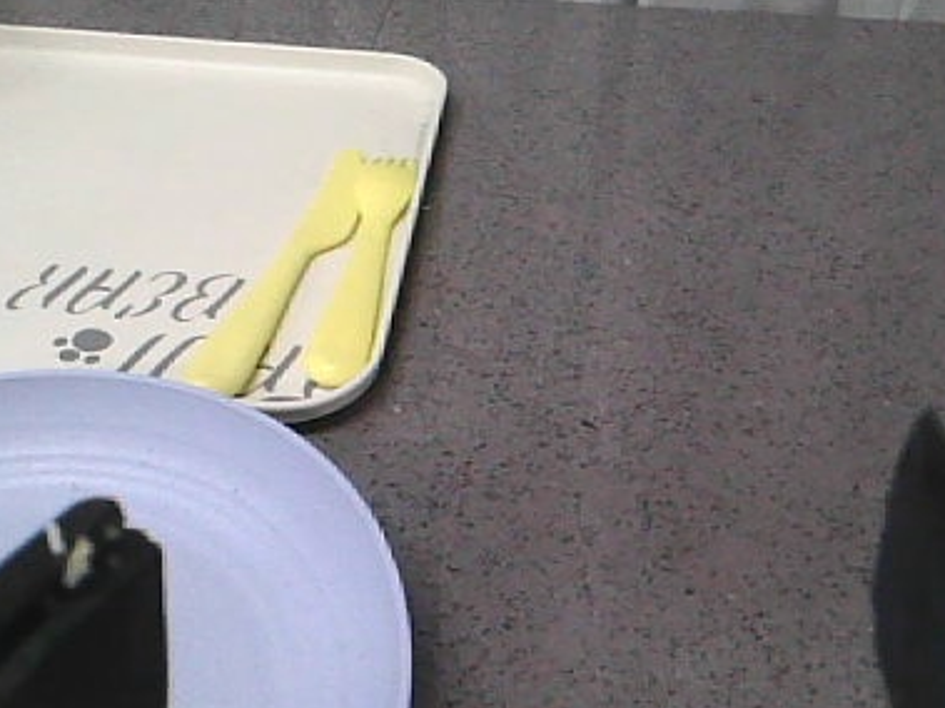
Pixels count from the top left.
Lining my fingers up with the yellow utensil at (225, 362) takes a sideways move of 0.096m left.
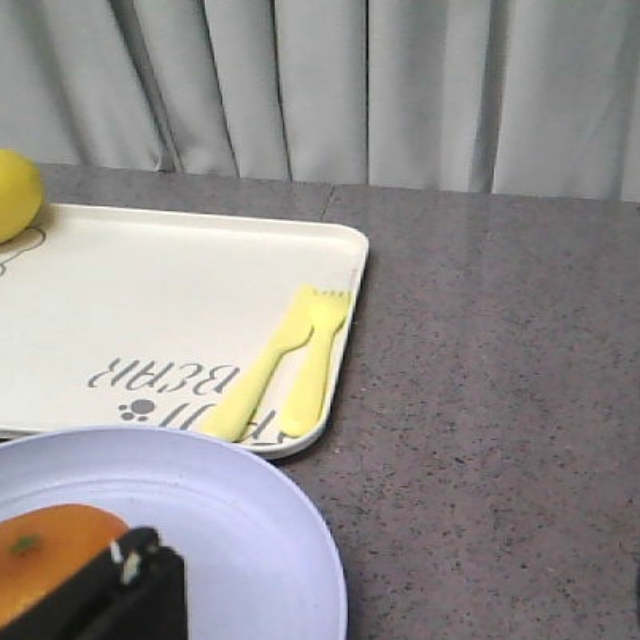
Lining my fingers up with the yellow utensil at (227, 420) takes a sideways move of 0.094m left.
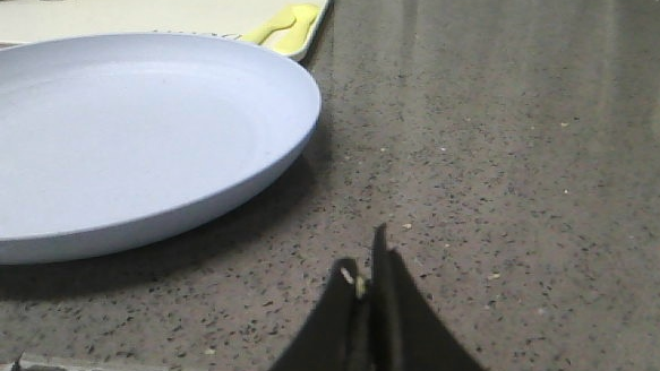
Lining my fingers up with the yellow utensil at (290, 43) takes a sideways move of 0.061m left.
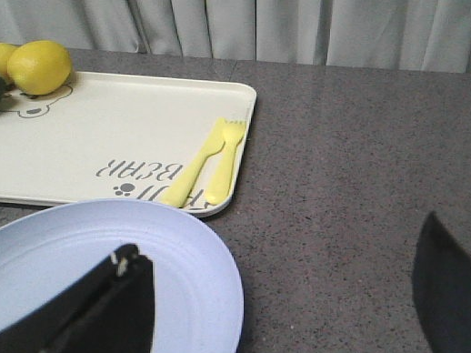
Lining my fingers up with the yellow utensil at (175, 194) takes a sideways move of 0.096m left.
